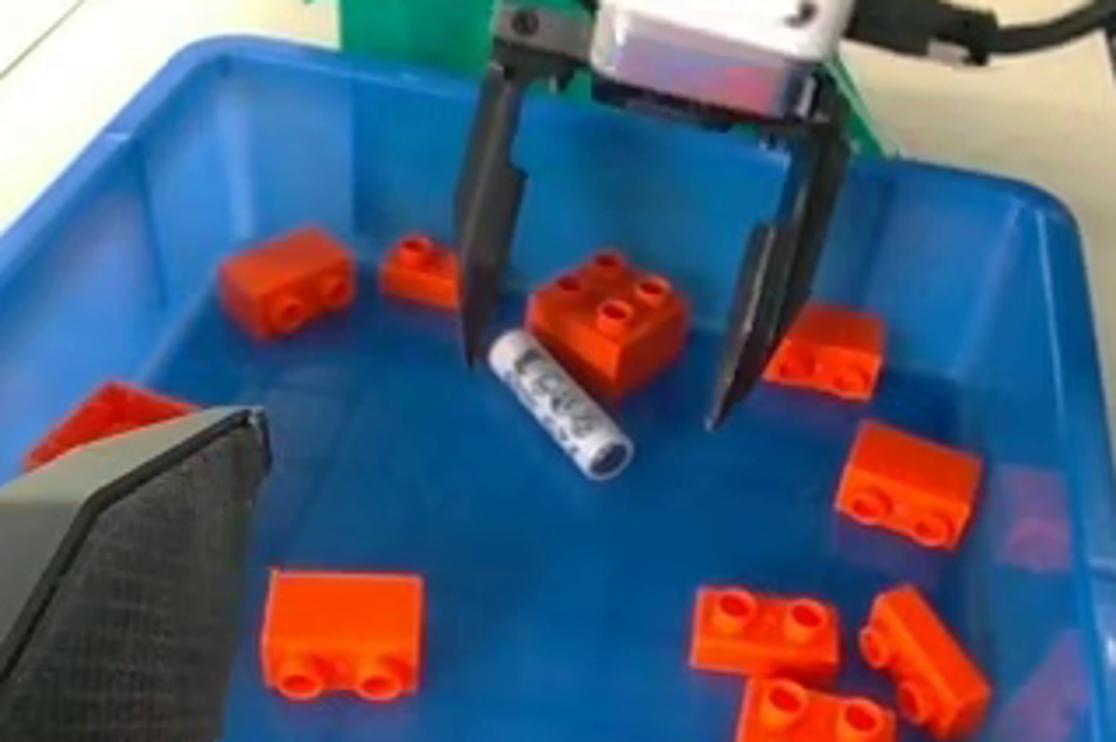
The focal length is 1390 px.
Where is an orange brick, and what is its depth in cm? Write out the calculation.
Position in the image: (907, 642)
Opposite edges: (876, 607), (968, 730)
Size in the image = √((968 - 876)² + (730 - 607)²) = 154 px
Real size ≈ 3.0 cm
Distance = focal length · real size / size in the image = 1390 · 3.0 / 154 = 27.1 cm
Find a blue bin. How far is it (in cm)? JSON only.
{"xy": [564, 715], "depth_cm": 27.3}
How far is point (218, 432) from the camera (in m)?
0.09
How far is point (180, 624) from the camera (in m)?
0.08
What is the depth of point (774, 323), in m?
0.31
